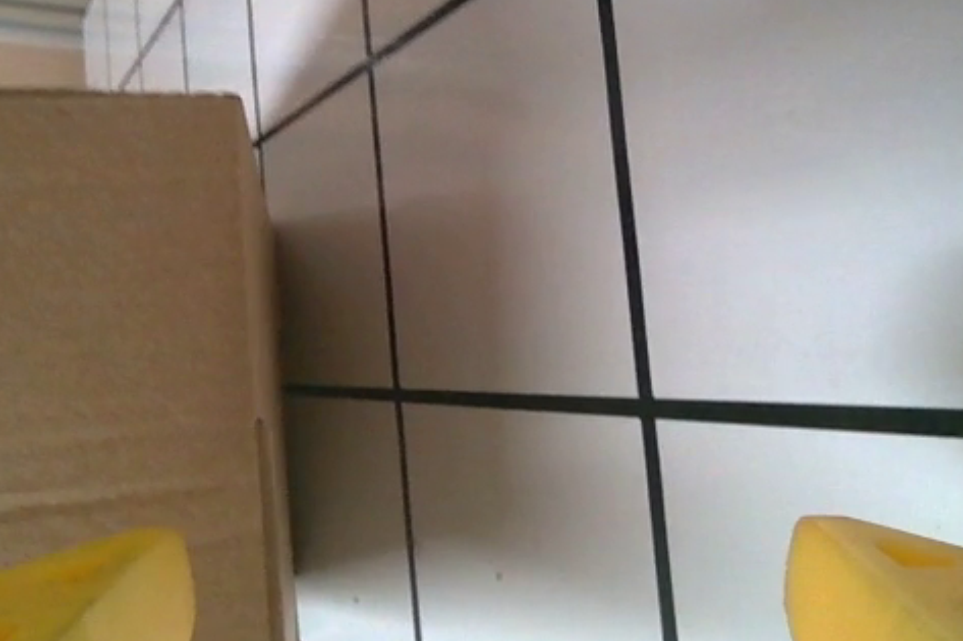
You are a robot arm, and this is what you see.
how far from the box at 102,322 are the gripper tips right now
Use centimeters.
7.0
